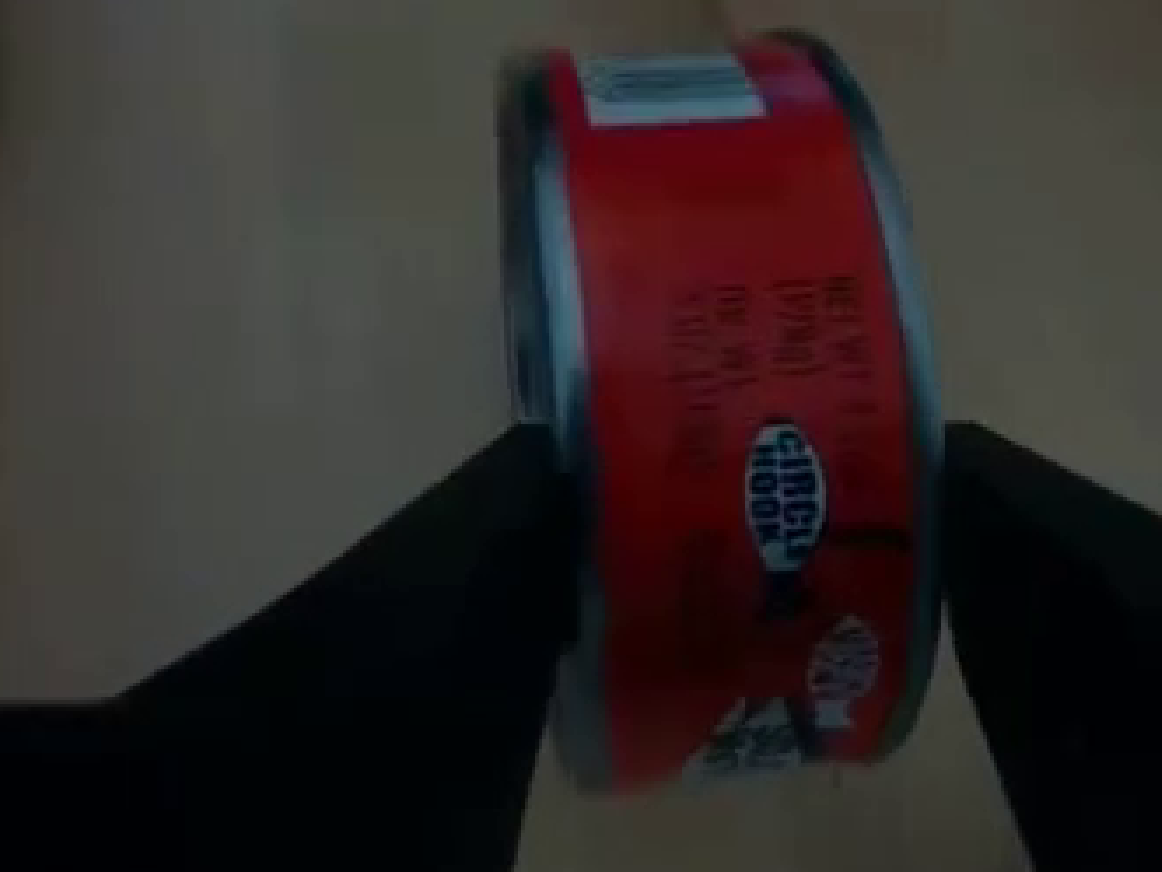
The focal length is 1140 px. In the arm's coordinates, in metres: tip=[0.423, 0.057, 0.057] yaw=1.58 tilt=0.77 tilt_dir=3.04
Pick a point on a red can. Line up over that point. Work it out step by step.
Red can: at (722, 372)
Going straight down, the gripper lands at: (753, 463)
Offset right in the image: about -0.007 m
Offset up in the image: about 0.002 m
Image right, in the arm's axes = (cos(yaw), sin(yaw)) = (cos(1.58), sin(1.58)) = (-0.009, 1.000)
Image up, in the arm's axes = (-sin(yaw), cos(yaw)) = (-1.000, -0.009)
Move = offset right * image right + offset up * image up = -0.007 * (-0.009, 1.000) + 0.002 * (-1.000, -0.009) = (-0.002, -0.007) m
New position = tip + move = (0.423, 0.057) + (-0.002, -0.007) = (0.421, 0.050) m
Length of the move = sqrt((-0.002)^2 + (-0.007)^2) = 0.007 m
Lined up to begin with (within 0.02 m)? 0.007 < 0.02, so yes
